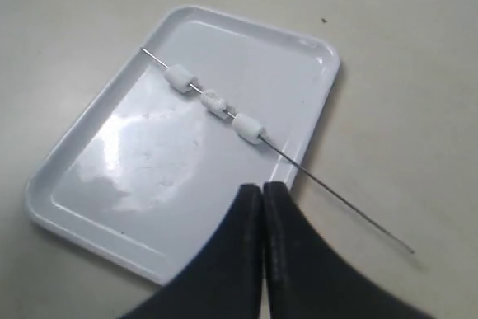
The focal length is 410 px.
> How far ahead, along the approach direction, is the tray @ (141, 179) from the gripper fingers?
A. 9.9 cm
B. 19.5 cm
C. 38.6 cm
B
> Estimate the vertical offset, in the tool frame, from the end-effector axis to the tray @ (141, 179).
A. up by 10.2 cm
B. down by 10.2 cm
B
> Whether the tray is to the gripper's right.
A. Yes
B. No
B
